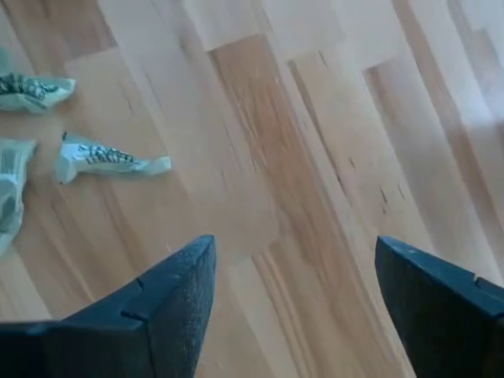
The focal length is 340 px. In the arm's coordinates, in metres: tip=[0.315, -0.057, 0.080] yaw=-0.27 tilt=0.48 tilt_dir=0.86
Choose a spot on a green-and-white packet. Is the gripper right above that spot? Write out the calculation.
Green-and-white packet: at (88, 156)
Spot straight below the gripper: (248, 232)
Error right in the image ≈ -0.083 m
Error up in the image ≈ 0.038 m
Image right, in the arm's axes = (cos(yaw), sin(yaw)) = (cos(-0.27), sin(-0.27)) = (0.964, -0.267)
Image up, in the arm's axes = (-sin(yaw), cos(yaw)) = (0.267, 0.964)
Move = error right · image right + error up · image up = -0.083 · (0.964, -0.267) + 0.038 · (0.267, 0.964) = (-0.070, 0.059) m
New position = tip + move = (0.315, -0.057) + (-0.070, 0.059) = (0.245, 0.002) m
Length of the move = √((-0.070)² + 0.059²) = 0.092 m
Lined up (within 0.02 m)? 0.092 ≥ 0.02, so no
